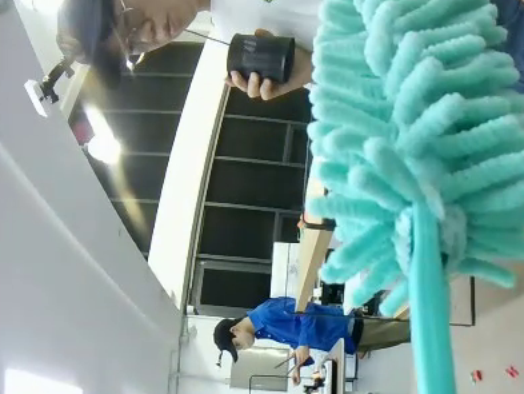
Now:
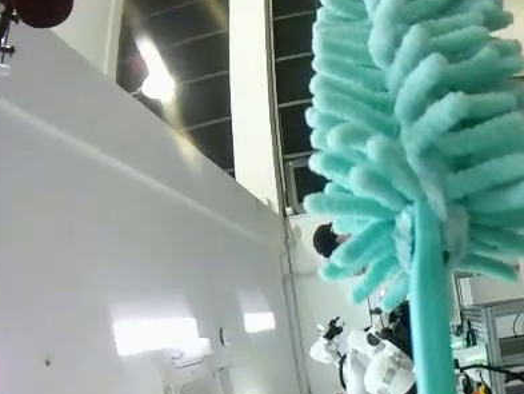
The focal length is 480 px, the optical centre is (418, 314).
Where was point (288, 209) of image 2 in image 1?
[190, 307]
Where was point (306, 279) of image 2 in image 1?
[191, 381]
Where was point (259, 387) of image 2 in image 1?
out of view
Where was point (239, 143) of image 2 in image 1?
[158, 230]
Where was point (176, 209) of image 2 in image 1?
[89, 276]
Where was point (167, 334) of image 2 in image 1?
out of view
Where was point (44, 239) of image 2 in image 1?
out of view
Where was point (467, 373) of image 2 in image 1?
out of view
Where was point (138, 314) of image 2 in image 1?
[30, 368]
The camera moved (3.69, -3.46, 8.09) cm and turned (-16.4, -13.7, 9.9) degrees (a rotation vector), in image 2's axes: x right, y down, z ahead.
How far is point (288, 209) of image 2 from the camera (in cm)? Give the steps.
Match in image 1: (190, 307)
Lens distortion: too large to triangulate
Depth ≈ 605.6 cm
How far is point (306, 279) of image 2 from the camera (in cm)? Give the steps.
Match in image 1: (191, 381)
Lens distortion: too large to triangulate
Depth ≈ 619.3 cm
